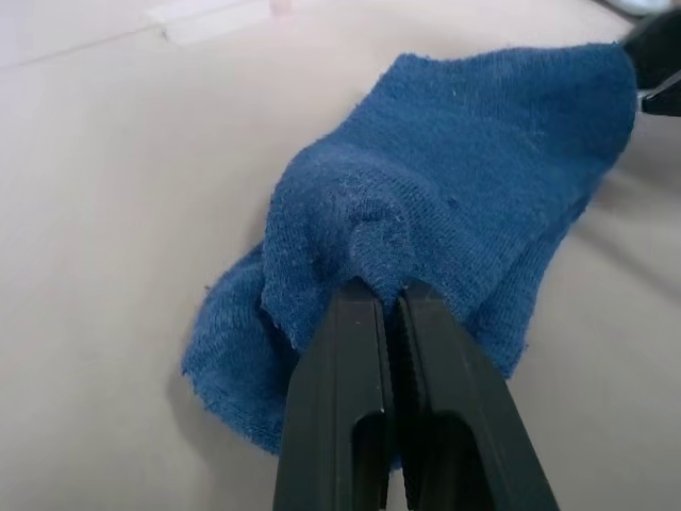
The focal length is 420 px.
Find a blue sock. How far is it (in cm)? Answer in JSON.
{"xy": [452, 183], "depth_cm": 13.6}
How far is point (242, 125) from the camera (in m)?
0.178
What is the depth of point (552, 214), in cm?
13.6
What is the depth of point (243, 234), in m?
0.136
